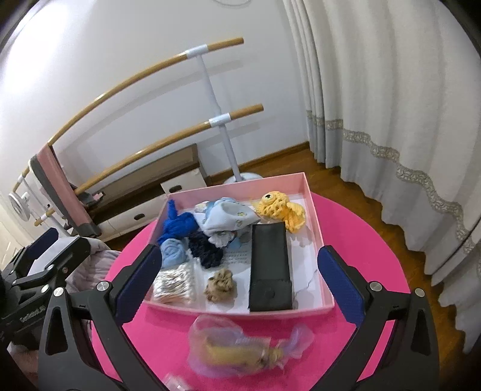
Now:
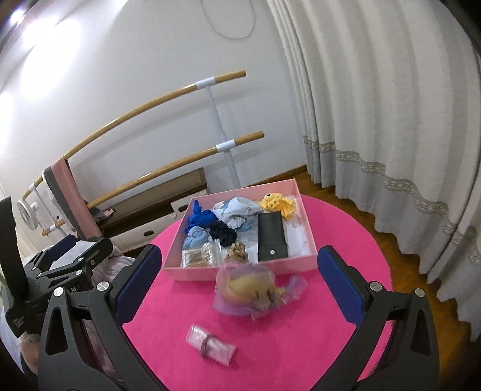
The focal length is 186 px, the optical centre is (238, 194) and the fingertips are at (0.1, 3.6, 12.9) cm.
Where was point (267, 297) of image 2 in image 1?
[258, 363]
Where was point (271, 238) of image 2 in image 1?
[269, 266]
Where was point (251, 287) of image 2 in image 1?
[236, 359]
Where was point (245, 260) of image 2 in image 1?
[232, 295]
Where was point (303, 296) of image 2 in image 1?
[306, 352]
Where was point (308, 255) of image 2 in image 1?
[318, 304]
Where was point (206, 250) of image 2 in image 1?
[182, 276]
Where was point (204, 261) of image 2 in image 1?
[178, 292]
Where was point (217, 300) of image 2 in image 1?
[192, 357]
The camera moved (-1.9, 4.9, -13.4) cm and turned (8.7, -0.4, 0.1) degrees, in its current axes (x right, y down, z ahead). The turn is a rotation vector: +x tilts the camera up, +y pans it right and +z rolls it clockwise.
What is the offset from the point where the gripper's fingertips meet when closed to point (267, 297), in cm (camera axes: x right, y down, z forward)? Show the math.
Same point in image 1: (258, 363)
Lens distortion: too large to triangulate
Depth ≈ 24.5 cm
Right of the camera ≈ 4.3 cm
Down from the camera ≈ 15.5 cm
From the fingertips = (right, down, depth) - fingertips = (4.3, 15.5, 24.5) - (0.1, 3.6, 12.9) = (4.2, 11.9, 11.6) cm
Between the fingers? no
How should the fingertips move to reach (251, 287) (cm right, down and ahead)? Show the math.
Same point in image 1: (236, 359)
Lens distortion: too large to triangulate
Depth ≈ 23.5 cm
Right of the camera ≈ 1.7 cm
Down from the camera ≈ 12.9 cm
From the fingertips = (right, down, depth) - fingertips = (1.7, 12.9, 23.5) - (0.1, 3.6, 12.9) = (1.6, 9.3, 10.6) cm
Between the fingers? no
